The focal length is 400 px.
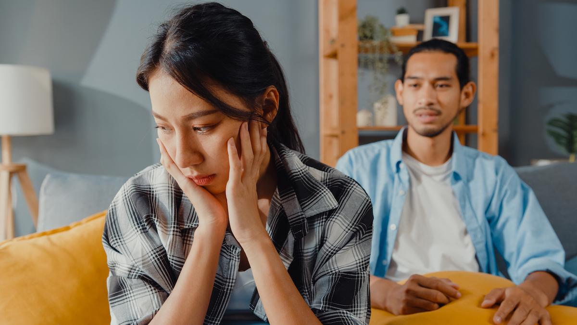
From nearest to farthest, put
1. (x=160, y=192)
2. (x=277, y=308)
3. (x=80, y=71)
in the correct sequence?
1. (x=277, y=308)
2. (x=160, y=192)
3. (x=80, y=71)

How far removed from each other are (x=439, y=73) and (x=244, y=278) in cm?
116

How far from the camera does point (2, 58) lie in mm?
2621

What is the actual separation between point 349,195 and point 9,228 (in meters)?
2.35

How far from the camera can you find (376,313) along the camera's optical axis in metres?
1.21

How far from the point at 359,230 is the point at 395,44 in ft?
6.66

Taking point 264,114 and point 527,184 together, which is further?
point 527,184

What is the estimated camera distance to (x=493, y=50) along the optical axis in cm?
260

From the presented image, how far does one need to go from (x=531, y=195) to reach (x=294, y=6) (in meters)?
2.07

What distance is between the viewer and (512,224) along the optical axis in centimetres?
146

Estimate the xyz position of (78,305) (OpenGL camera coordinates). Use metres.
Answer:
(-0.56, -0.38, -1.07)

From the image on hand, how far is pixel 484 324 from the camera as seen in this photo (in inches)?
38.5

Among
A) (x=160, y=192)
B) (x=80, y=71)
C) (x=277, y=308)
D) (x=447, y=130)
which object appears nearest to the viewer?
(x=277, y=308)

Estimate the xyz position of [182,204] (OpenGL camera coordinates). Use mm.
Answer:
(-257, -102, -967)

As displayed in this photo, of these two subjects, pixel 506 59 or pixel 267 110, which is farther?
pixel 506 59

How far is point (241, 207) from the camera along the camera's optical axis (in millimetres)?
854

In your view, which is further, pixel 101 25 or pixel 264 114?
pixel 101 25

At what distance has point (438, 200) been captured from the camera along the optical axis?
1564mm

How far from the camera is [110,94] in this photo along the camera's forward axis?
2.73 m

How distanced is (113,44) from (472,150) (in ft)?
7.70

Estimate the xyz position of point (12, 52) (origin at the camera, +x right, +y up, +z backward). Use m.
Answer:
(-1.82, 0.72, -2.63)

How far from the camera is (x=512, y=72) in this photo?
118 inches

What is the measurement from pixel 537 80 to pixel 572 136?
1.60ft
